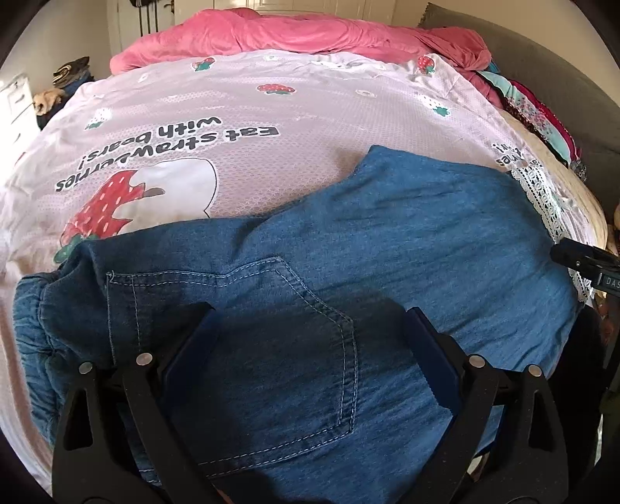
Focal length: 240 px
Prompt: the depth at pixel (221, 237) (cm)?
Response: about 11.8 centimetres

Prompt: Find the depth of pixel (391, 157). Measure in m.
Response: about 0.181 metres

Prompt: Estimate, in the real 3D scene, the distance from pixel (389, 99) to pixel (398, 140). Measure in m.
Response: about 0.158 metres

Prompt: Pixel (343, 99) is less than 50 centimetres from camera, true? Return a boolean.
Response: true

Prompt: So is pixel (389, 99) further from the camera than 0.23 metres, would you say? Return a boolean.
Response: true

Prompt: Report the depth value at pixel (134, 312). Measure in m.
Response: about 0.087 metres

